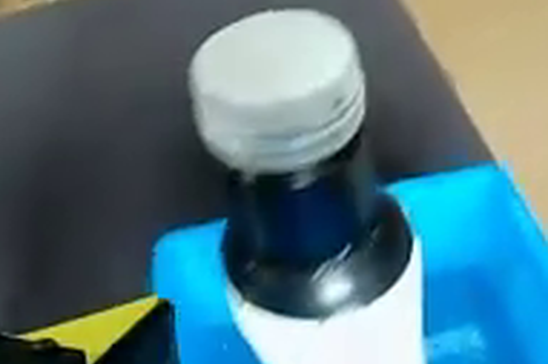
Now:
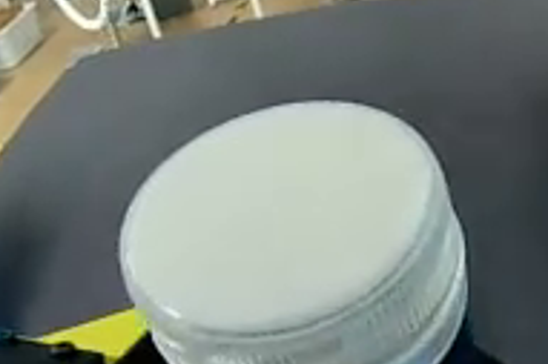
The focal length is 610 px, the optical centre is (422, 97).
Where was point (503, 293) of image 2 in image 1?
[110, 261]
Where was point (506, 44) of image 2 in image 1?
[172, 36]
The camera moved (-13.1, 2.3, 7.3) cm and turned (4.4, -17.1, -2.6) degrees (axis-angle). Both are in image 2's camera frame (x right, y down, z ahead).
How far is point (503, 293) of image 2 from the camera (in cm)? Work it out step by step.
Same point in image 1: (110, 261)
Lens distortion: too large to triangulate
Estimated depth ≈ 28.6 cm
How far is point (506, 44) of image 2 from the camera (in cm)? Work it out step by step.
Same point in image 1: (172, 36)
Lens distortion: too large to triangulate
Estimated depth ≈ 49.6 cm
